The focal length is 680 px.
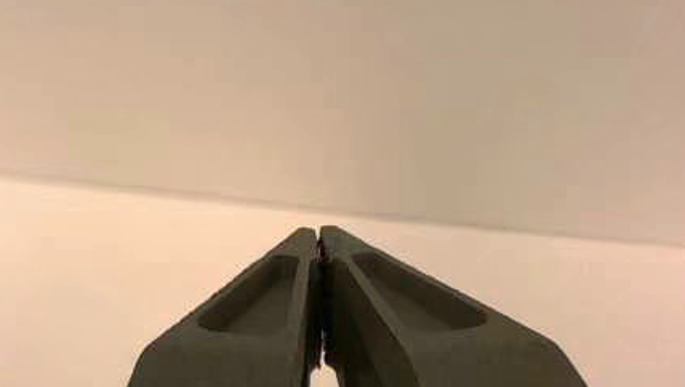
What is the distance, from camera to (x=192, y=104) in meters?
0.561

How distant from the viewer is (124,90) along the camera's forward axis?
0.555 metres

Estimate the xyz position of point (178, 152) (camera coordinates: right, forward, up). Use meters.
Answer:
(-0.146, 0.594, 0.037)

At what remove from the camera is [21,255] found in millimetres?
579

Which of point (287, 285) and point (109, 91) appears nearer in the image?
point (287, 285)

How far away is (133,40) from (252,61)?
97mm

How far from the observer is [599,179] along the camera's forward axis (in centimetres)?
58.1

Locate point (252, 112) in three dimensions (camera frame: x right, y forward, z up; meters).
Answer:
(-0.076, 0.563, 0.068)

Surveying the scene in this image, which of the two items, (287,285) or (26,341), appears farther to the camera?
(26,341)

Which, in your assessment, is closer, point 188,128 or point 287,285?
point 287,285

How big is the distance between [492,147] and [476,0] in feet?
0.428

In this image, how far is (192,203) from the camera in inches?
25.09

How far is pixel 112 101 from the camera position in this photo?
1.849 feet

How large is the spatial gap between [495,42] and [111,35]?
299 millimetres

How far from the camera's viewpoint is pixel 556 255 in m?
0.628

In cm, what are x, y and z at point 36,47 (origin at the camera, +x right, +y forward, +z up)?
(-25.4, 53.5, 12.1)

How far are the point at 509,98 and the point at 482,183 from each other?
0.274ft

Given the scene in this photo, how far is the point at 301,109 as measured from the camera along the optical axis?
0.556 meters

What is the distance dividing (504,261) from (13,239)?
1.437ft

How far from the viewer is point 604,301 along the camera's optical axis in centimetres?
59.0

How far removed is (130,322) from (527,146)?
0.348 m
